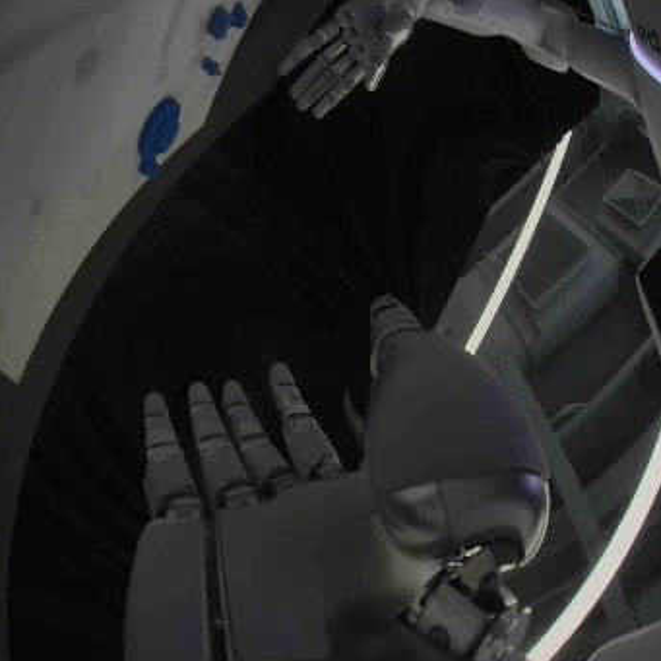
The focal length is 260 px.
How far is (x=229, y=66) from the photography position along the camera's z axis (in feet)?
0.84

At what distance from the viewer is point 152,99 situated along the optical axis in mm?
151

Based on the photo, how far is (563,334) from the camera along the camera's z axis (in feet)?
5.67

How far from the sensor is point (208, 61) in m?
0.19

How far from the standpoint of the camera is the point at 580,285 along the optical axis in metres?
1.67

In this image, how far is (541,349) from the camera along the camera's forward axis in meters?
1.81

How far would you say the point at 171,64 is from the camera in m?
0.14
